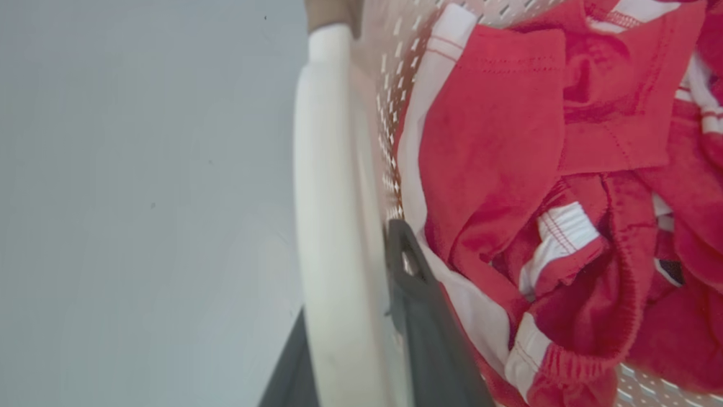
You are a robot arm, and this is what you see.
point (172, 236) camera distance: 18.4 cm
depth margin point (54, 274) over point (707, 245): 5.0 cm
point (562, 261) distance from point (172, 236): 18.3 cm
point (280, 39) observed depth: 18.2 cm
